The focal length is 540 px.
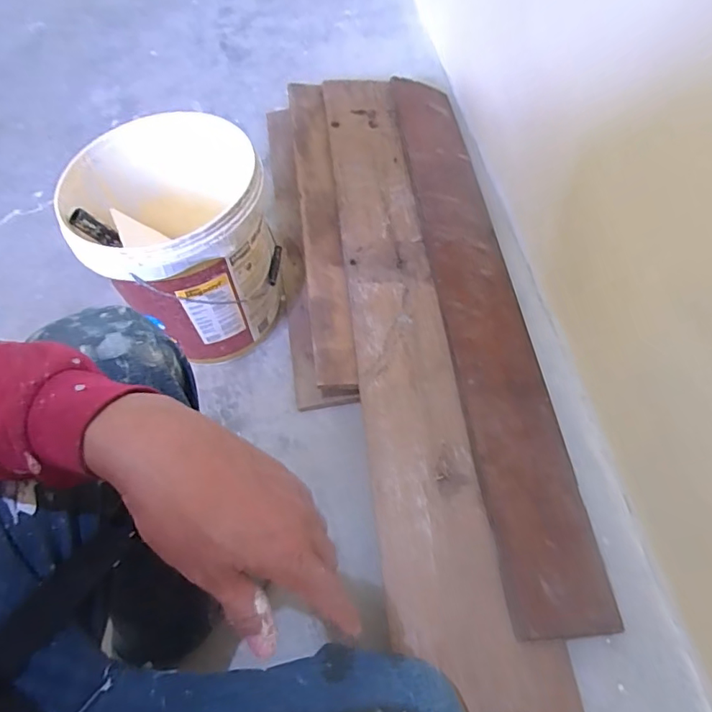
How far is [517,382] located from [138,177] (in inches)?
28.04

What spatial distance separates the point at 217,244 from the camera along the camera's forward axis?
729 millimetres

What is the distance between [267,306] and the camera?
93.3 cm

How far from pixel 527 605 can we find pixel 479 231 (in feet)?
2.188

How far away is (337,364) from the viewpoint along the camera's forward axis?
87.4 cm

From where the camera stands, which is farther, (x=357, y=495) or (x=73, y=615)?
(x=357, y=495)

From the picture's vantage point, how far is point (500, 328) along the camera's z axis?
919 millimetres

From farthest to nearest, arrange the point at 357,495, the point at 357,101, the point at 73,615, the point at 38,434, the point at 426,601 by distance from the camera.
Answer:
the point at 357,101, the point at 357,495, the point at 426,601, the point at 73,615, the point at 38,434

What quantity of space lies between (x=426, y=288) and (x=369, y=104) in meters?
0.552

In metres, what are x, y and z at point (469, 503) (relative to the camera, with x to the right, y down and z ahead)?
(0.157, 0.207, 0.745)

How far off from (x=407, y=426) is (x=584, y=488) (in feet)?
0.929

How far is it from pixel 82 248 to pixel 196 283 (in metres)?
0.156

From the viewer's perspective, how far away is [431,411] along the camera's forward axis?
823mm

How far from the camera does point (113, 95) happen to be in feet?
4.770

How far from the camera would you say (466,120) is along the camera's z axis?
1.306 meters

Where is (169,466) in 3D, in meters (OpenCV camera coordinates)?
(-0.093, 0.055, 0.259)

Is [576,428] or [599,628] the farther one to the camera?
[576,428]

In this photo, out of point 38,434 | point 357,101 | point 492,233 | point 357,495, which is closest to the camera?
point 38,434

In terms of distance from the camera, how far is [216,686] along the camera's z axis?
418 mm

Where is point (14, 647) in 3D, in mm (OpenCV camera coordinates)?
(-254, 217, 372)

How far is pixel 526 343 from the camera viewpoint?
928mm

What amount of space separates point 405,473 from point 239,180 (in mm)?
550

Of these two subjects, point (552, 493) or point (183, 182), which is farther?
point (183, 182)
